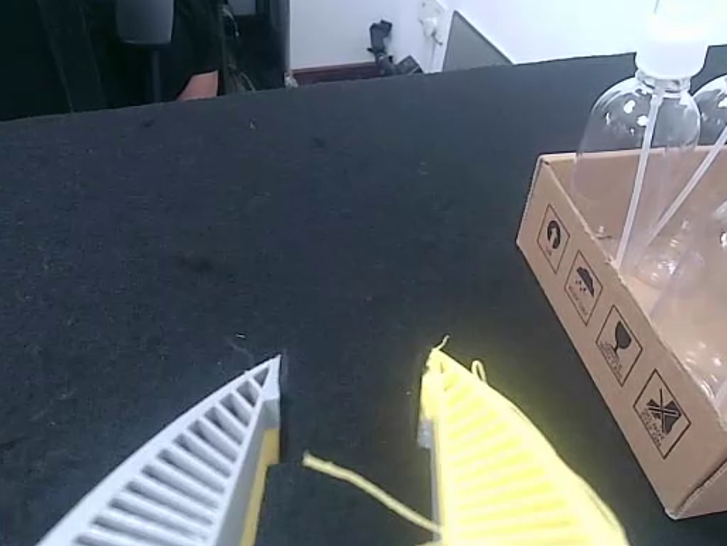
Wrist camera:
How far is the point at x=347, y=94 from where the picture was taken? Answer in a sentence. Looking through the camera, the point at x=347, y=94 is about 45 cm away.
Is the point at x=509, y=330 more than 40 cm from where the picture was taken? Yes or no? no
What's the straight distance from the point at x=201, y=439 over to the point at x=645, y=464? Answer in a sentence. A straight line from the point at x=201, y=439 to the point at x=645, y=464 would be 17 cm long.
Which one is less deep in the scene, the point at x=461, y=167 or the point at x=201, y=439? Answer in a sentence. Measured from the camera, the closer of the point at x=461, y=167 and the point at x=201, y=439 is the point at x=201, y=439.
